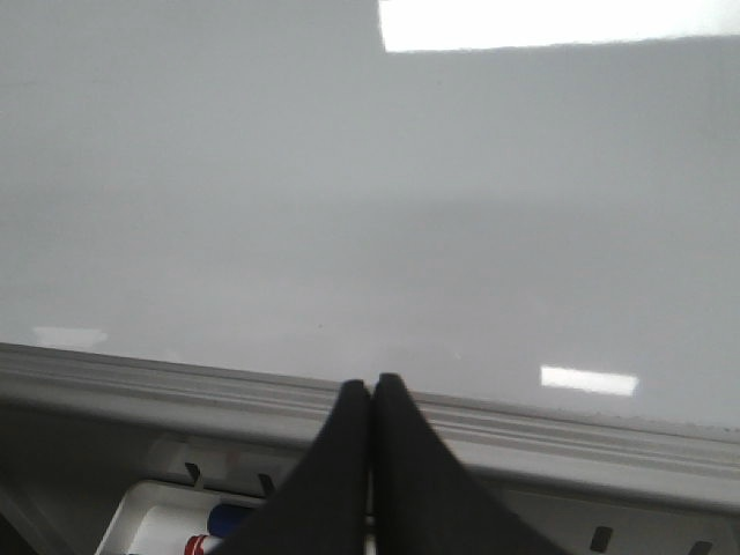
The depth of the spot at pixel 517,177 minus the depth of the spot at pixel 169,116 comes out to -3.2cm.
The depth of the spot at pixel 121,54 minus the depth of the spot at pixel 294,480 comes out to 18.2cm.
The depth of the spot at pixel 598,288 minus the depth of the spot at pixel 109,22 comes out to -7.8cm.
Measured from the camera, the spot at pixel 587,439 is 18.2cm away.
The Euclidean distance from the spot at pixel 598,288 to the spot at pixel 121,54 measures 22.7cm.
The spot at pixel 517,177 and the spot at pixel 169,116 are 14.7cm apart.
